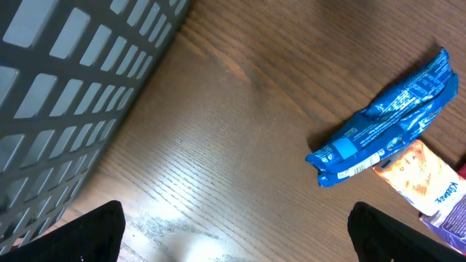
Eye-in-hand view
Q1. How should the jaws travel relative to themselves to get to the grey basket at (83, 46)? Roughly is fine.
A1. Go 8 cm left, 6 cm up and 7 cm forward.

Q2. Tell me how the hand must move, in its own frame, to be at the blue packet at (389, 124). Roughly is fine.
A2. The hand-frame displacement from the fingertips to the blue packet at (389, 124) is 17 cm right, 3 cm down and 16 cm forward.

